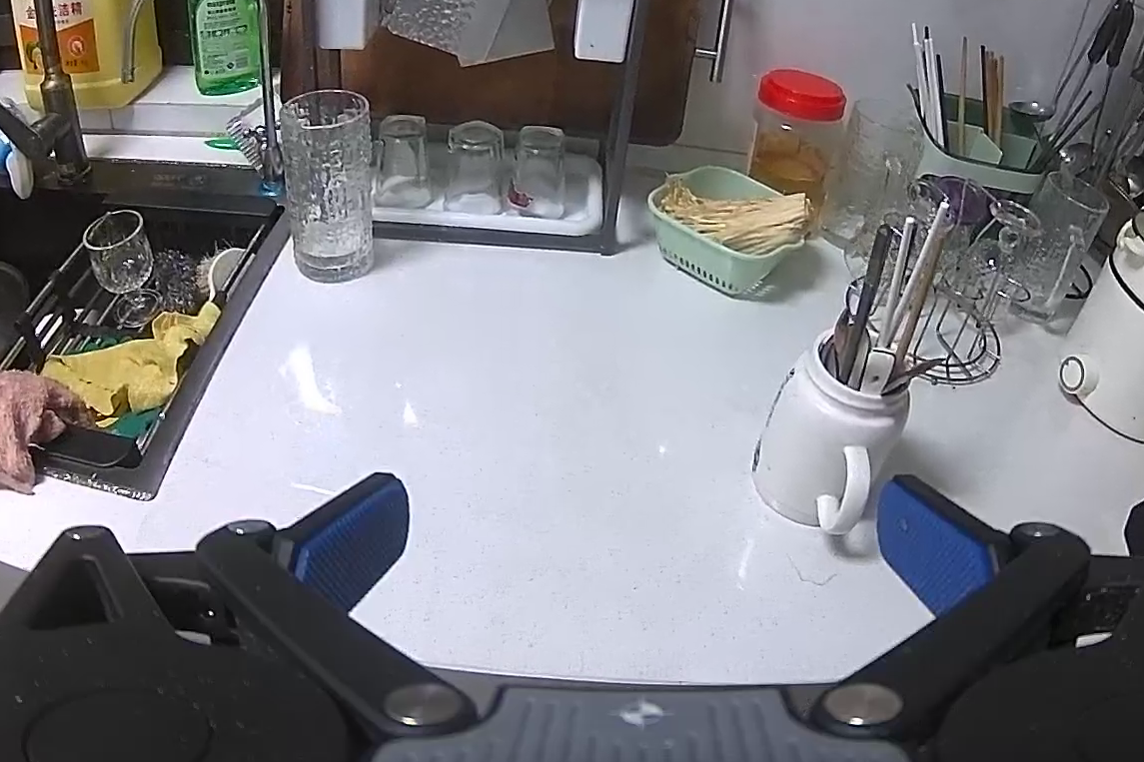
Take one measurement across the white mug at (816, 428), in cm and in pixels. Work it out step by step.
Physical span ≈ 8.4 cm
Edge pixels: (771, 408), (885, 460)
Apparent span = √((885 - 771)² + (460 - 408)²) = 125 px
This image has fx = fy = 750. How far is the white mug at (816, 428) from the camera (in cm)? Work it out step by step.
Distance = focal length · physical span / apparent span = 750 · 8.4 / 125 = 50.4 cm
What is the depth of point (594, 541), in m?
0.477
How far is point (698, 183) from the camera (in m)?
0.763
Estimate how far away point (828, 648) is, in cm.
43.4
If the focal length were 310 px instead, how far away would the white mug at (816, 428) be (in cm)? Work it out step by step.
Distance = focal length · physical span / apparent span = 310 · 8.4 / 125 = 20.8 cm
